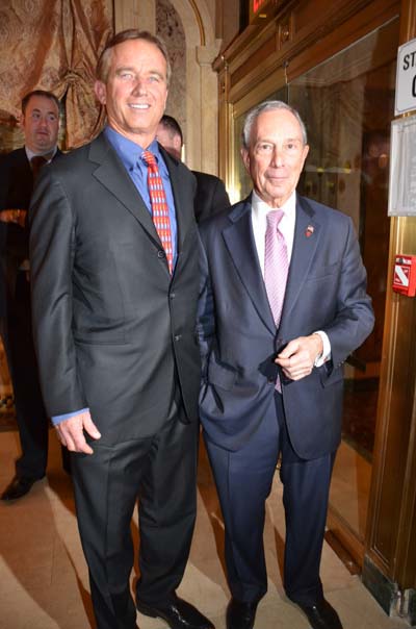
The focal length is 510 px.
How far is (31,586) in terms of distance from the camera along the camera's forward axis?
215 cm

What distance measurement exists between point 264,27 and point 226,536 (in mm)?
2831

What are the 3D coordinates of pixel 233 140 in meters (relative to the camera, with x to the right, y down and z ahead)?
(0.21, -1.45, 4.25)

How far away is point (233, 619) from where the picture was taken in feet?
6.23

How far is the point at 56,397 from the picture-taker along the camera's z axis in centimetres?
146

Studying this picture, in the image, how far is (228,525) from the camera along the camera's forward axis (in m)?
1.84

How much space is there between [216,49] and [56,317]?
370 cm

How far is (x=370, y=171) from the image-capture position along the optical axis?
2.83 m

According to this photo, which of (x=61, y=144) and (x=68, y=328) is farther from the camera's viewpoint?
(x=61, y=144)

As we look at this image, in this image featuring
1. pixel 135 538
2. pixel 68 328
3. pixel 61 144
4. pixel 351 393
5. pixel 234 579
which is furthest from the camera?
pixel 61 144

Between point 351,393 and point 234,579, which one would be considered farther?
point 351,393

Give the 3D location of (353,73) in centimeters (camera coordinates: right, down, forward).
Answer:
(71, -118, 250)

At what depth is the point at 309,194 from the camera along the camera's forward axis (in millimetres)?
3152

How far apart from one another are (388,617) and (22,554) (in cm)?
160

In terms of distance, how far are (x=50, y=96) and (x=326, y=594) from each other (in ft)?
9.14

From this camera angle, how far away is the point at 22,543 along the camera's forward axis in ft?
7.99

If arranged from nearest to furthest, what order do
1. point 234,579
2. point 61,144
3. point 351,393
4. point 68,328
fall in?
point 68,328
point 234,579
point 351,393
point 61,144

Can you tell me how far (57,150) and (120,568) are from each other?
227 cm

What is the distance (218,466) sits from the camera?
5.92 ft

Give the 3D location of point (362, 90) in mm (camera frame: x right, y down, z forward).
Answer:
(798, -1157, 2637)

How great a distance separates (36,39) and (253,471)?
3800mm

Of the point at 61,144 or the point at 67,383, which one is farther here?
the point at 61,144

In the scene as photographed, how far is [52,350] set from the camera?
144cm
